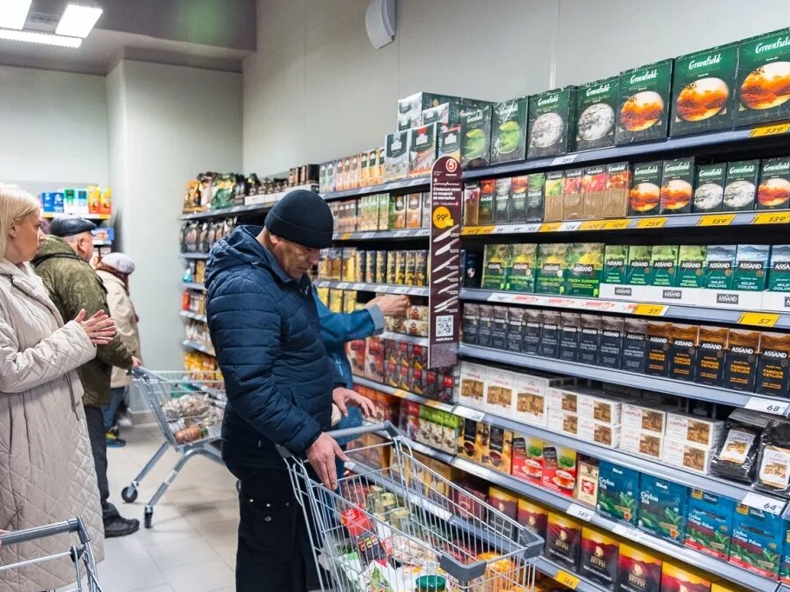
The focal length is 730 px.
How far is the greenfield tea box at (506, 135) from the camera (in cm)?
309.0
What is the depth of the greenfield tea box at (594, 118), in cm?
273.4
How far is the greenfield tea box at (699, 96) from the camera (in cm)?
233.6
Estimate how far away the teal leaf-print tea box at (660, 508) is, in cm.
260.4
